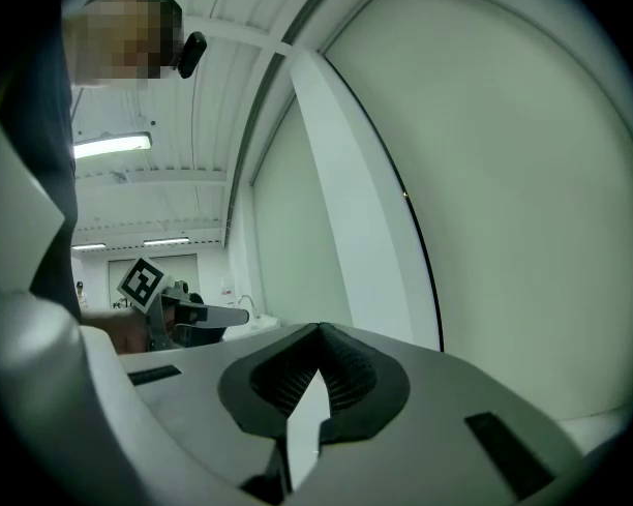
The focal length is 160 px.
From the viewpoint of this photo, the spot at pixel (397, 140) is 0.453 metres away.
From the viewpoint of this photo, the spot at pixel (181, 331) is 0.180 metres away.
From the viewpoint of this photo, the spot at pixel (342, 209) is 0.497 metres away.
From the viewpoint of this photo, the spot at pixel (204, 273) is 4.464 metres away.
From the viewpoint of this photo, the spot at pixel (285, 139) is 1.173 metres away.
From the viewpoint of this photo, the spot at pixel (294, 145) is 1.062 metres away.
